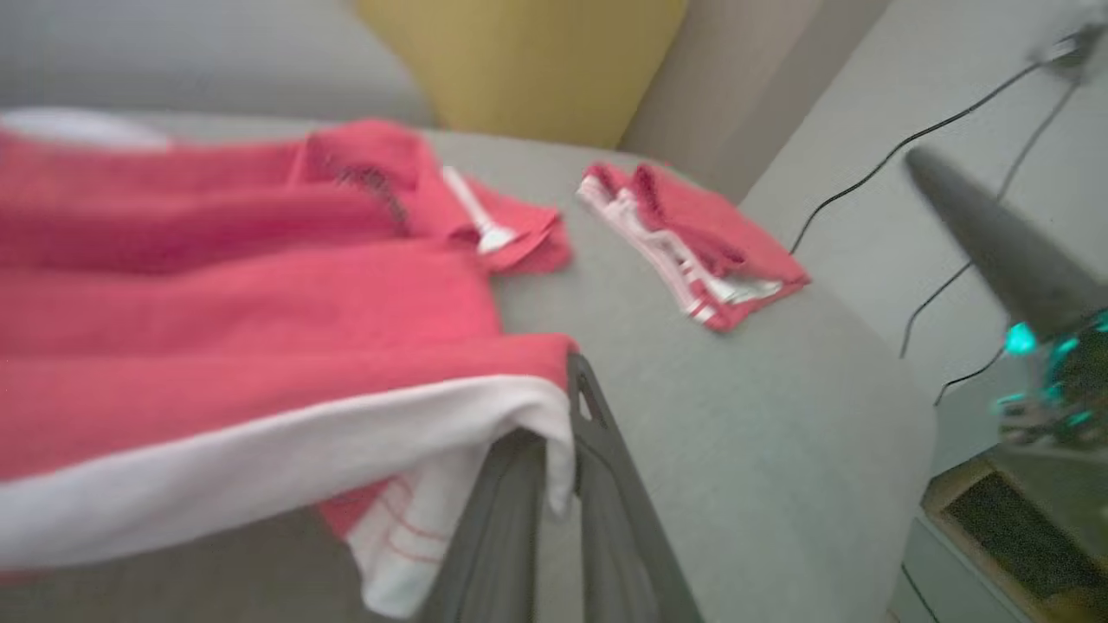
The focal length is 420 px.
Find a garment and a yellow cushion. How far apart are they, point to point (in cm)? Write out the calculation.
Garment: at (724, 266), depth ≈ 31.0 cm
Yellow cushion: at (532, 67), depth ≈ 52.6 cm
Offset in the image plane ≈ 32.3 cm
Depth offset = 52.6 − 31.0 = 21.6 cm
Straight-line distance = √(offset in the image plane² + depth offset²) = √(32.3² + 21.6²) = 38.9 cm
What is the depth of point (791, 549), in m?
0.21
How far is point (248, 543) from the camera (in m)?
0.12
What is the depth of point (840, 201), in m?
0.77
